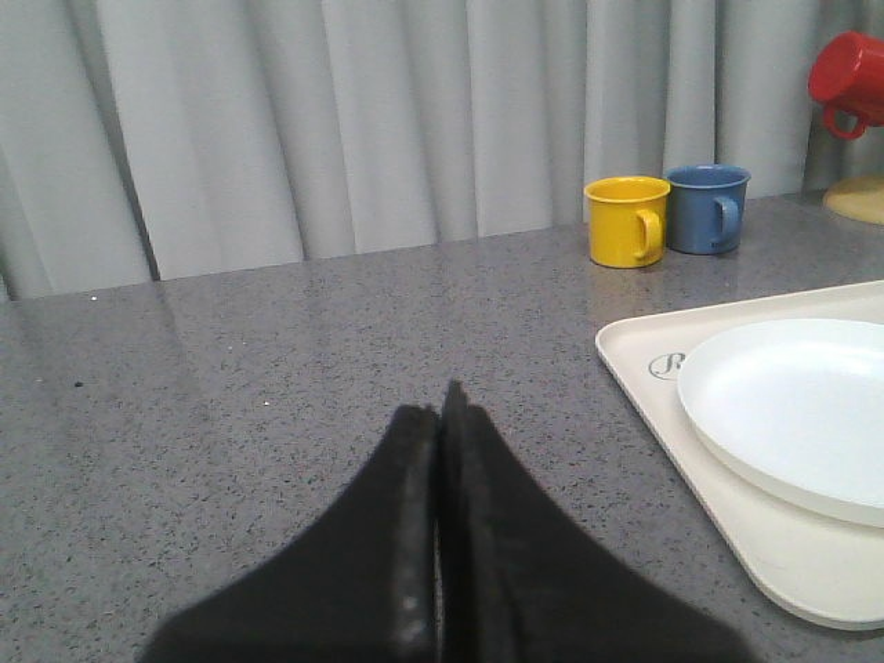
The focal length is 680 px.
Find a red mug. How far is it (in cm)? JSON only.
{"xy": [846, 82], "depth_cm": 62.7}
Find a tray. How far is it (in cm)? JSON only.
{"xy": [818, 565], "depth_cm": 30.4}
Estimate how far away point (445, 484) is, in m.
0.107
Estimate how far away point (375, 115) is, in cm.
68.4
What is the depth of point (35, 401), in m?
0.513
